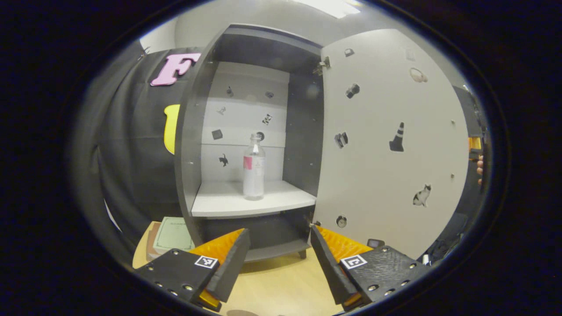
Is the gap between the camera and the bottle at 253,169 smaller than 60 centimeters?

Yes

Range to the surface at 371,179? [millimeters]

About 260 millimeters

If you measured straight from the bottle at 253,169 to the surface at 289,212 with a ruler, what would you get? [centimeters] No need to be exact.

About 33 centimeters

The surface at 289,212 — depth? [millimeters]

About 587 millimeters

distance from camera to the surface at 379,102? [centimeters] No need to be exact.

About 23 centimeters

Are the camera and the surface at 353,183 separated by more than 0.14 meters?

Yes

